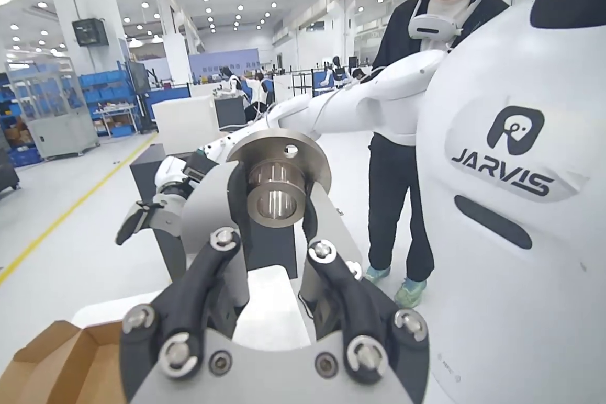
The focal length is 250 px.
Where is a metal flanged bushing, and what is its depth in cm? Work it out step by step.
Location: (280, 159)
Edges: (248, 188), (326, 158)
Size in the image = √((326 - 248)² + (188 - 158)²) = 84 px
Physical size ≈ 4.0 cm
Depth = focal length × physical size / size in the image = 250 × 4.0 / 84 = 11.9 cm
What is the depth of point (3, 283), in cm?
179.2
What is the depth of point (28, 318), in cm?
149.7
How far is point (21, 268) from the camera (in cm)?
196.8
